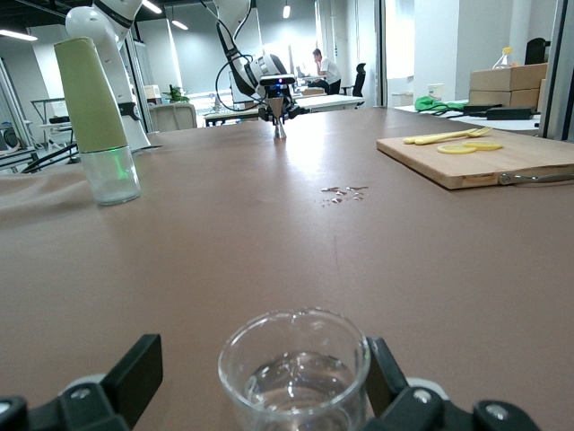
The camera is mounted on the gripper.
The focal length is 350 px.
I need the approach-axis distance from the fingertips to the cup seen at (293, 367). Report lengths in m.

0.011

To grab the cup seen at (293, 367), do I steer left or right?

right

